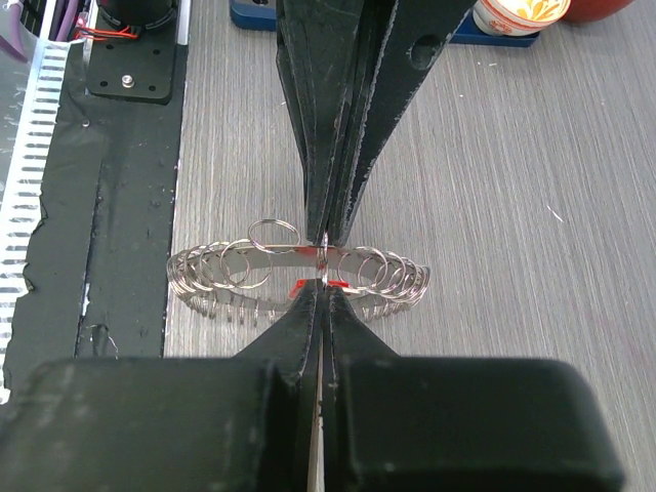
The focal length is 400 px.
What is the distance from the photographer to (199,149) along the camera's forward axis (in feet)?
1.169

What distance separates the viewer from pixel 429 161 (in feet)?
1.314

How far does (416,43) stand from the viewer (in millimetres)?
102

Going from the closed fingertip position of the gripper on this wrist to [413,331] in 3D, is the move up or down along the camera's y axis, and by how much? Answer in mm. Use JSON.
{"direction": "down", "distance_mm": 56}

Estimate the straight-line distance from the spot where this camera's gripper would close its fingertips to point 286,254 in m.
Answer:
0.033

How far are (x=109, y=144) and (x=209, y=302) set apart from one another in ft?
0.537

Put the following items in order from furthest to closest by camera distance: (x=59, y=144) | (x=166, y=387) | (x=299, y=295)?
(x=59, y=144) > (x=299, y=295) > (x=166, y=387)

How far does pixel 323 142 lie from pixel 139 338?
24.9 cm

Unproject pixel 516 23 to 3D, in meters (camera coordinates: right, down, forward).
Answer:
(0.195, -0.233, 0.416)

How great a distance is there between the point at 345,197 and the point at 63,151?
0.994 ft

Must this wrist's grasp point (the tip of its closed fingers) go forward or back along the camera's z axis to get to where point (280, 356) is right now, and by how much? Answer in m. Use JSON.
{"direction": "back", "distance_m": 0.067}

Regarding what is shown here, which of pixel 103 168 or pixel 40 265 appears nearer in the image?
pixel 40 265

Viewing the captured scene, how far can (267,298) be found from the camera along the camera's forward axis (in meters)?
0.323

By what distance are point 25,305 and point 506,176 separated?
1.446 ft

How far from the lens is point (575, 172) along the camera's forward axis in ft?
1.424

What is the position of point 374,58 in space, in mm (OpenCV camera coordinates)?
(12, -50, 106)

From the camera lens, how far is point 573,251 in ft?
1.323

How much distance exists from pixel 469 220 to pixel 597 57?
12.10 inches

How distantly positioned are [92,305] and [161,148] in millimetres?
143

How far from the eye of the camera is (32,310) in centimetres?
29.2

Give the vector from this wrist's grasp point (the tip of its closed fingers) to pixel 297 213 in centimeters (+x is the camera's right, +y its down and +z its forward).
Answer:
(-2.5, -4.6, 20.8)

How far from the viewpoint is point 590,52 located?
0.497m

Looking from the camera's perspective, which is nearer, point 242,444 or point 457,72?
point 242,444

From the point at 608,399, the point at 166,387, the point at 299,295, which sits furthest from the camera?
the point at 608,399

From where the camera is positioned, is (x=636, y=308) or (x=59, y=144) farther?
(x=636, y=308)

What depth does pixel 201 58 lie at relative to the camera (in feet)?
1.260

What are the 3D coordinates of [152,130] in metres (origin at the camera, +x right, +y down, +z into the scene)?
(-0.156, -0.101, 0.352)
